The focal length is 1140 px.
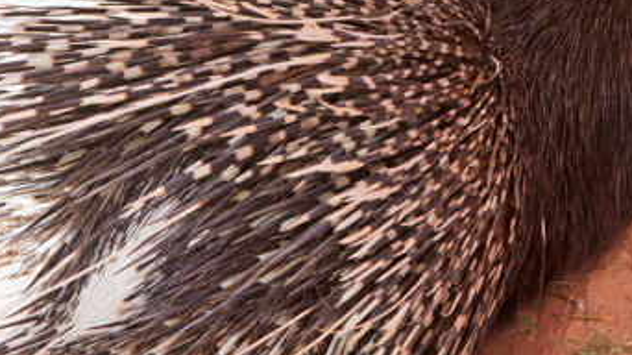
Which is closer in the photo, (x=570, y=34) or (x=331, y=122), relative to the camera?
(x=331, y=122)

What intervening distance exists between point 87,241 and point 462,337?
65cm

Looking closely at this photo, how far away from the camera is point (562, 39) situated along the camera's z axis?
2.25 m

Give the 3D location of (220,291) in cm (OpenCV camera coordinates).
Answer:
(-14, 17, 177)

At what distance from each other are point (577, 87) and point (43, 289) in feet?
3.55

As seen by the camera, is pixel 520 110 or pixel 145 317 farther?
pixel 520 110

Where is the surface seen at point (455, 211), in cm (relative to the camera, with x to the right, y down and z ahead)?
(23, 6, 189)

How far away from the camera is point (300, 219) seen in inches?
69.2

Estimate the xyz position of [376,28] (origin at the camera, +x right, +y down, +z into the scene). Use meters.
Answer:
(0.10, -0.25, 1.91)

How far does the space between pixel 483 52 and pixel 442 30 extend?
0.43 feet

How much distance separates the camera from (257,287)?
178cm

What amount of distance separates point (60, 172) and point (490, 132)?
736 millimetres

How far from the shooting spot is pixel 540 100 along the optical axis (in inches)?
86.5

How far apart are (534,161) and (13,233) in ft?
3.12

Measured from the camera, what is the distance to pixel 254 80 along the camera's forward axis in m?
1.78

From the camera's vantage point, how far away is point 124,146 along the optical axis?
6.03ft

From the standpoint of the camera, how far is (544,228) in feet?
7.04

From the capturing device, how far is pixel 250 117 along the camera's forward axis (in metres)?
1.75

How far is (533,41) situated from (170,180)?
84 centimetres

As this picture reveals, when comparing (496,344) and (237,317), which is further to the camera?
(496,344)

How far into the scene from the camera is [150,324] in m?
1.75
